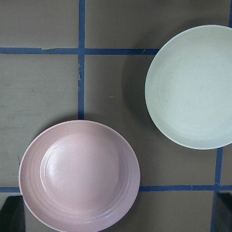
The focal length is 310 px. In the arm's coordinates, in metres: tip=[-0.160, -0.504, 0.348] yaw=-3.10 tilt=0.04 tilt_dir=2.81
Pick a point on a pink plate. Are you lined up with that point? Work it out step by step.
Pink plate: at (80, 176)
Spot straight below the gripper: (93, 97)
Offset right in the picture: about -0.026 m
Offset up in the picture: about -0.138 m
Picture right, in the arm's axes = (cos(yaw), sin(yaw)) = (cos(-3.10), sin(-3.10)) = (-0.999, -0.042)
Picture up, in the arm's axes = (-sin(yaw), cos(yaw)) = (0.042, -0.999)
Move = offset right * picture right + offset up * picture up = -0.026 * (-0.999, -0.042) + (-0.138) * (0.042, -0.999) = (0.020, 0.139) m
Target = tip + move = (-0.160, -0.504) + (0.020, 0.139) = (-0.140, -0.365) m
Distance to move = sqrt(0.020^2 + 0.139^2) = 0.140 m
Lined up (within 0.02 m)? 0.140 >= 0.02, so no
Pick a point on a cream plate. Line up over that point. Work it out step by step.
Cream plate: at (206, 86)
Spot straight below the gripper: (93, 97)
Offset right in the picture: about 0.188 m
Offset up in the picture: about 0.015 m
Picture right, in the arm's axes = (cos(yaw), sin(yaw)) = (cos(-3.10), sin(-3.10)) = (-0.999, -0.042)
Picture up, in the arm's axes = (-sin(yaw), cos(yaw)) = (0.042, -0.999)
Move = offset right * picture right + offset up * picture up = 0.188 * (-0.999, -0.042) + 0.015 * (0.042, -0.999) = (-0.187, -0.023) m
Target = tip + move = (-0.160, -0.504) + (-0.187, -0.023) = (-0.347, -0.527) m
Distance to move = sqrt((-0.187)^2 + (-0.023)^2) = 0.188 m
Already lined up (within 0.02 m)? 0.188 >= 0.02, so no
